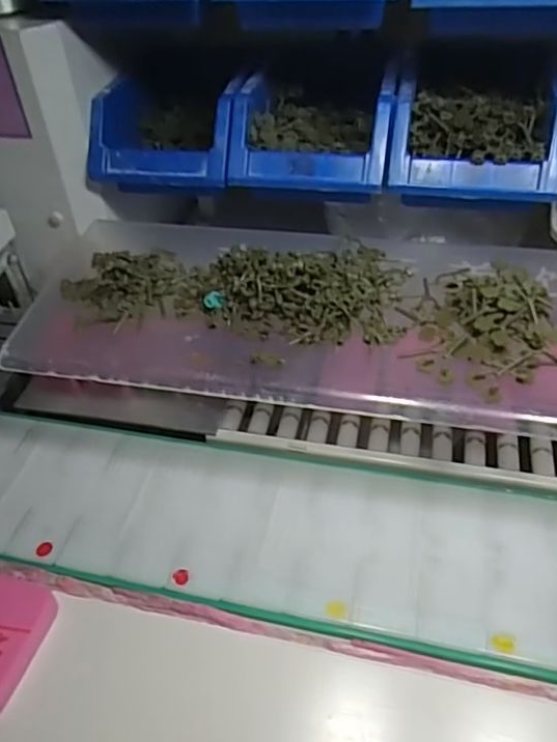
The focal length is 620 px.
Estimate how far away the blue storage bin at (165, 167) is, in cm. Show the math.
Endpoints: (89, 133), (228, 133)
Real size ~ 12.1 cm
Apparent size = 228 - 89 = 139 px
Depth = focal length * real size / apparent size = 620 * 12.1 / 139 = 54.0 cm
